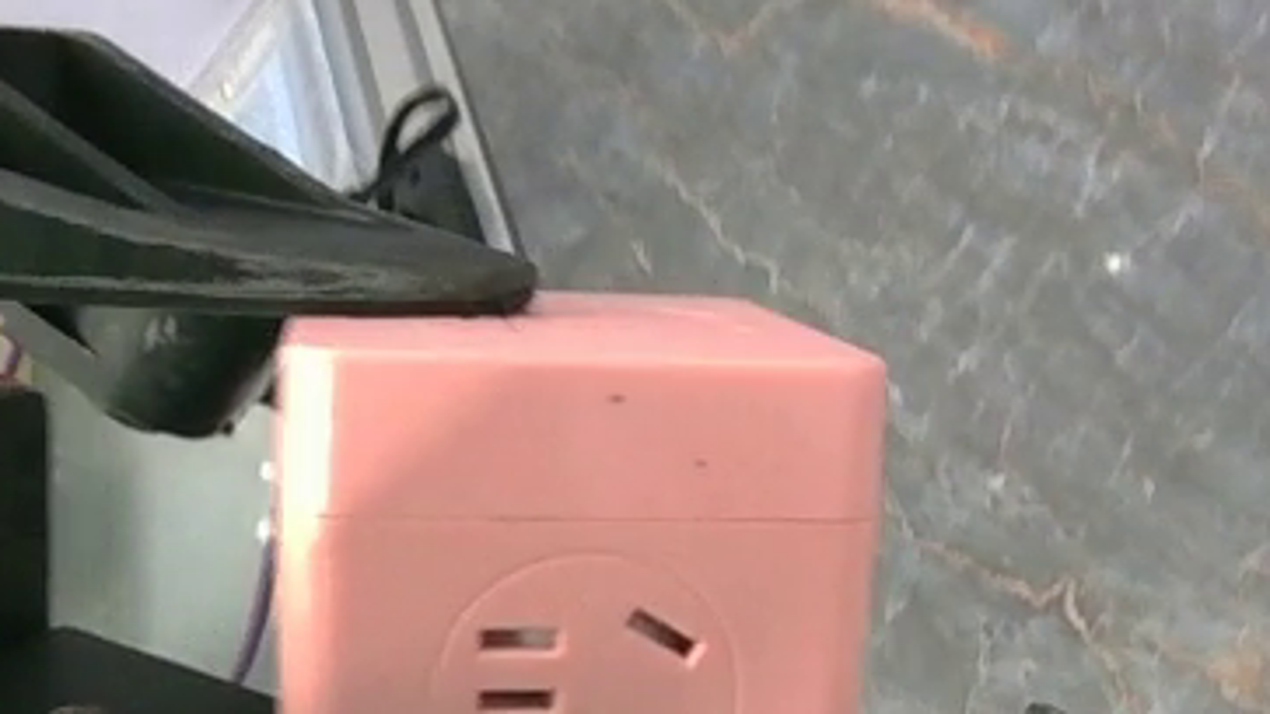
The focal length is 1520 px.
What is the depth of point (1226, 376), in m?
0.334
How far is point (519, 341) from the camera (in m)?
0.141
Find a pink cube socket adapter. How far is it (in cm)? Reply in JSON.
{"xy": [582, 498], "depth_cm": 14.2}
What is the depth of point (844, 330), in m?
0.417
